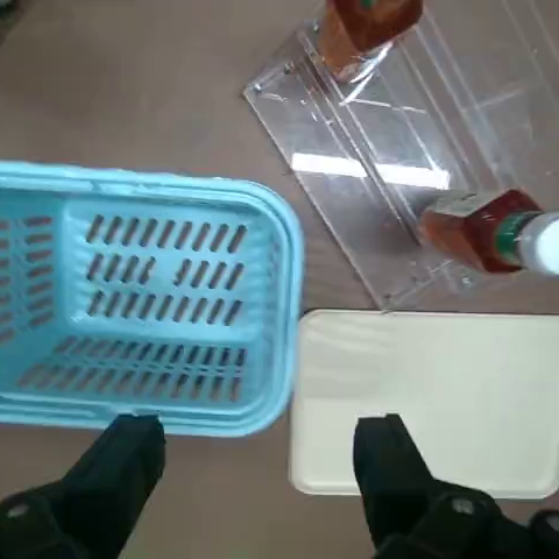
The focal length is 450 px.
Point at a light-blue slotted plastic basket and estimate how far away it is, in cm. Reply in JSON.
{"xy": [94, 296], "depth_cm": 56.8}
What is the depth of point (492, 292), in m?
0.573
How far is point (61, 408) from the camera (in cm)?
41.7
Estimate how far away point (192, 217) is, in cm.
55.0
